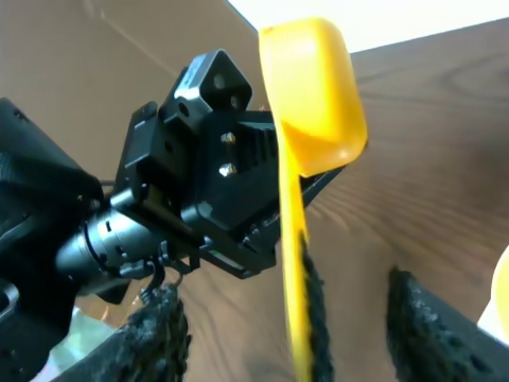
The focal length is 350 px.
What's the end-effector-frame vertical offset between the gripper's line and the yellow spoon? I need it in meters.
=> up: 0.053 meters
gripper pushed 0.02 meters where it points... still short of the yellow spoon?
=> yes
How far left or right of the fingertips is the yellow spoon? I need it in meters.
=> right: 0.013 meters
